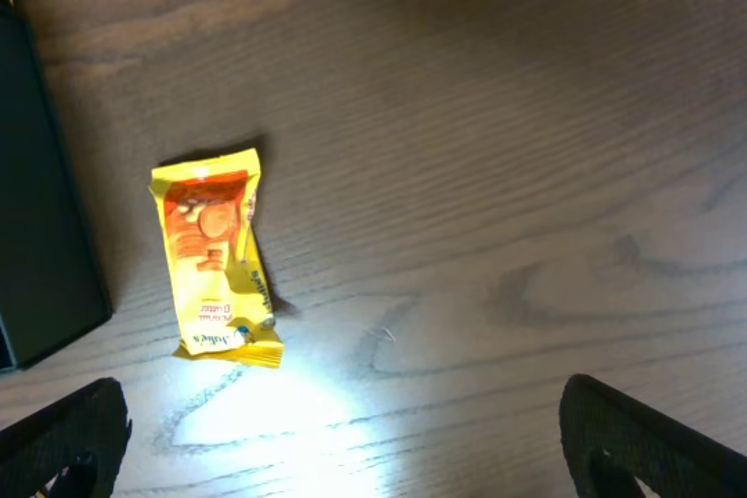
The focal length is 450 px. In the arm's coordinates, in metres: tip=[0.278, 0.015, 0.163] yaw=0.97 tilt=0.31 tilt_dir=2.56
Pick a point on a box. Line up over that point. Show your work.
Box: at (0, 285)
Where the gripper would land: (339, 271)
Offset right in the image ≈ -0.148 m
Offset up in the image ≈ 0.006 m (measured in the arm's xy plane; from this camera angle, the point appears below the landing spot)
Image right, in the arm's axes = (cos(yaw), sin(yaw)) = (cos(0.97), sin(0.97)) = (0.565, 0.825)
Image up, in the arm's axes = (-sin(yaw), cos(yaw)) = (-0.825, 0.565)
Move = offset right · image right + offset up · image up = -0.148 · (0.565, 0.825) + 0.006 · (-0.825, 0.565) = (-0.089, -0.119) m
Goal = tip + move = (0.278, 0.015) + (-0.089, -0.119) = (0.189, -0.104) m
Distance to move = √((-0.089)² + (-0.119)²) = 0.149 m
Lined up already (within 0.02 m)? 0.149 ≥ 0.02, so no
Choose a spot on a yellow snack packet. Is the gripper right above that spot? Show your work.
Yellow snack packet: at (204, 191)
Where the gripper would land: (339, 271)
Offset right in the image ≈ -0.074 m
Offset up in the image ≈ 0.048 m
Image right, in the arm's axes = (cos(yaw), sin(yaw)) = (cos(0.97), sin(0.97)) = (0.565, 0.825)
Image up, in the arm's axes = (-sin(yaw), cos(yaw)) = (-0.825, 0.565)
Move = offset right · image right + offset up · image up = -0.074 · (0.565, 0.825) + 0.048 · (-0.825, 0.565) = (-0.081, -0.034) m
Goal = tip + move = (0.278, 0.015) + (-0.081, -0.034) = (0.197, -0.019) m
Distance to move = √((-0.081)² + (-0.034)²) = 0.088 m
Lined up (within 0.02 m)? 0.088 ≥ 0.02, so no
